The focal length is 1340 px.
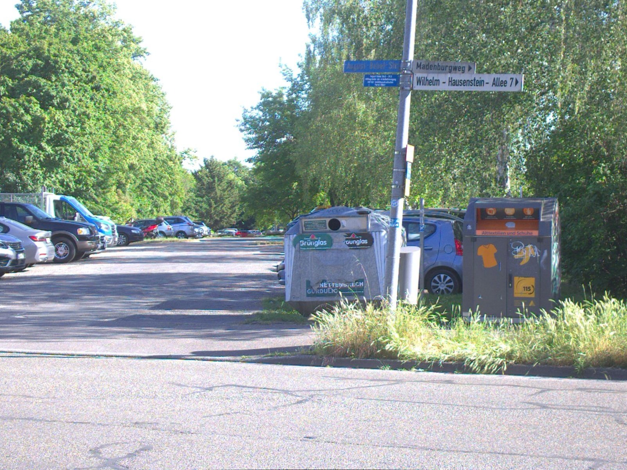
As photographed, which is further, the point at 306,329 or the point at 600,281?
the point at 600,281

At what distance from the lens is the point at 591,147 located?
22.8 m

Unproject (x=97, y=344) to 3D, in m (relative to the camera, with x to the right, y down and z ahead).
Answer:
(-2.84, 1.43, 17.68)

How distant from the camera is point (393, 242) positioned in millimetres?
19010

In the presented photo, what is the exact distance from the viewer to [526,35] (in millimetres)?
25867

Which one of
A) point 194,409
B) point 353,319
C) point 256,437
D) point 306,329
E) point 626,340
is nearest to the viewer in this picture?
point 256,437

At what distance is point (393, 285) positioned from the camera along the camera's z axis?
19048mm

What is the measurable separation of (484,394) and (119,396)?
3.43m

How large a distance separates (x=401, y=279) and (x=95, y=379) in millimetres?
4129

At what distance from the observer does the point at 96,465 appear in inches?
336

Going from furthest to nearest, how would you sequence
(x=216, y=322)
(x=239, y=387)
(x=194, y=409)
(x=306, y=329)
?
(x=216, y=322) → (x=306, y=329) → (x=239, y=387) → (x=194, y=409)

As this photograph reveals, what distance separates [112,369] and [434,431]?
18.7 feet

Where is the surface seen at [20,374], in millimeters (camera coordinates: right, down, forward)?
(-3103, 1466, 14200)

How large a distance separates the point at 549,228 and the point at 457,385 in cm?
540

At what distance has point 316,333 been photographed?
1789 centimetres

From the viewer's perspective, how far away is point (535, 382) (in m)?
14.0

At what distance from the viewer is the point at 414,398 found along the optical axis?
12.3m

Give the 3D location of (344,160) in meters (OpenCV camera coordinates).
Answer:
(1.38, -3.27, 59.41)

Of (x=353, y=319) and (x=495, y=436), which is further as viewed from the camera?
(x=353, y=319)

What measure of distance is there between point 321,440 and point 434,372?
5543 mm

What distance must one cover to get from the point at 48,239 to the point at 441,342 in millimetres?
20173

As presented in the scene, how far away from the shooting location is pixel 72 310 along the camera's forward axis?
21825 mm

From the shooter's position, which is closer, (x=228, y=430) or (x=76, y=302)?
(x=228, y=430)
